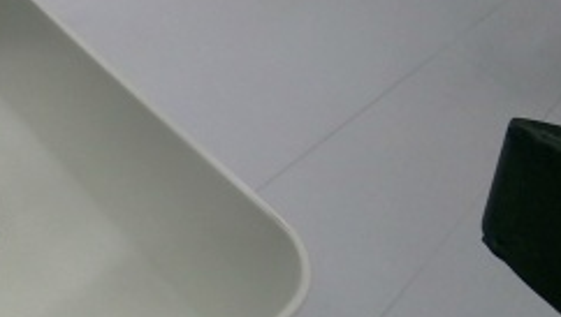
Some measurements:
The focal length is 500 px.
(1) Is the tray at pixel (179,188) more than 4 in from where the picture was taken?
(A) No (B) Yes
Solution: (B)
(2) The spot at (288,276) is how far from the camera?
(A) 6.2 in (B) 3.3 in (C) 21.7 in (D) 11.6 in
Solution: (A)
(3) Tell me the distance from the viewpoint to the spot at (543,70).
(A) 4.3 in (B) 2.1 in (C) 17.9 in (D) 8.8 in
Solution: (C)
(4) Of the spot at (175,33) and the spot at (260,204), which is a longer way from the camera?
(A) the spot at (260,204) (B) the spot at (175,33)
Solution: (B)
(5) Compare the depth of the spot at (381,267) and the spot at (205,77); which is closer to the camera?
(A) the spot at (381,267) (B) the spot at (205,77)
Solution: (A)
